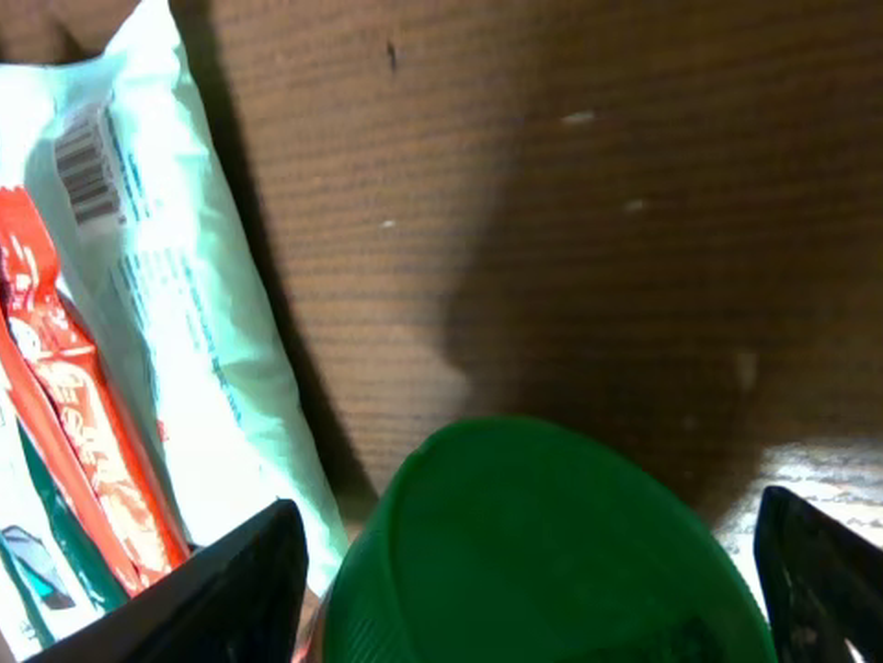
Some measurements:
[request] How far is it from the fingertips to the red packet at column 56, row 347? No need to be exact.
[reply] 9 cm
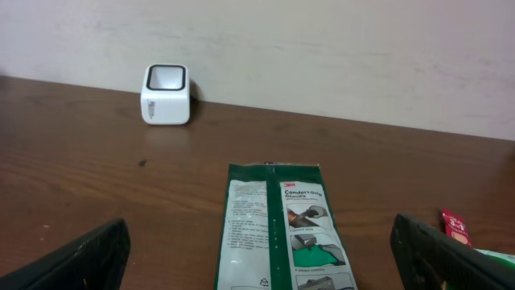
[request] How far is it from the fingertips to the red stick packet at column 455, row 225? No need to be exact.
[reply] 36 cm
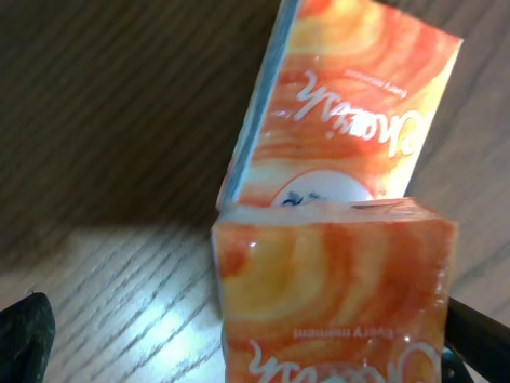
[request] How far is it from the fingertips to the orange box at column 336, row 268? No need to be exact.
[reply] 4 cm
